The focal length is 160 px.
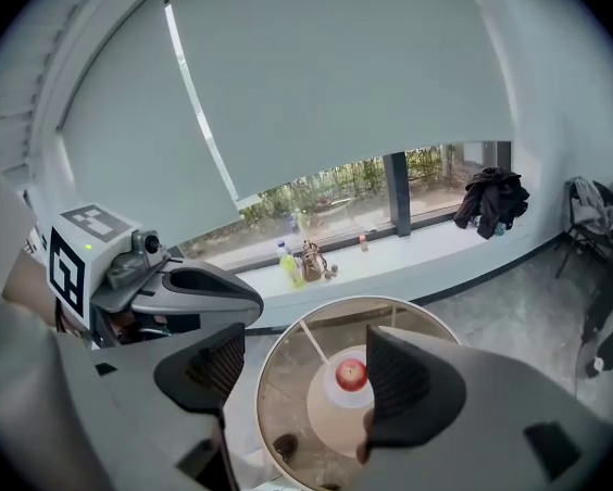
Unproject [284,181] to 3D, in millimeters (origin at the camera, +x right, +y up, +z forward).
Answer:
(-112, 322, 794)

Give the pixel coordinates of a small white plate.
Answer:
(336, 390)

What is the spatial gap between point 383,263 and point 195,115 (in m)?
1.270

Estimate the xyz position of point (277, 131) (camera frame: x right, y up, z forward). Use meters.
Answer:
(-0.133, 0.533, 0.674)

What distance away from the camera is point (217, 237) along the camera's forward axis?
117.1 centimetres

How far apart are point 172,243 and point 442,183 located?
2015 millimetres

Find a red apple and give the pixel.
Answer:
(351, 374)

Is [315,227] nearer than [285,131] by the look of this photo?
No

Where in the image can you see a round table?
[285, 390]

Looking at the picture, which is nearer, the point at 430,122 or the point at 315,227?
the point at 430,122

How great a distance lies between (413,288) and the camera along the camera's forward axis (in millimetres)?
840

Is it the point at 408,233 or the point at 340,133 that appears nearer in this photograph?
the point at 340,133

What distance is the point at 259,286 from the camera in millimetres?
1009

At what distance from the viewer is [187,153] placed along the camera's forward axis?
709mm

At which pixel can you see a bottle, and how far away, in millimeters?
(285, 261), 816 millimeters

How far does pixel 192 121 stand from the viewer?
62.5cm

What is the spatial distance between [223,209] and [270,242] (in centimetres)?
42.3

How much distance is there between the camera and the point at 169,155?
70.6 cm

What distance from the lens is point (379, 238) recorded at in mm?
1034

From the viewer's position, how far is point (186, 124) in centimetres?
62.9

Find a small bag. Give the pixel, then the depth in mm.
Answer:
(310, 261), 819 mm
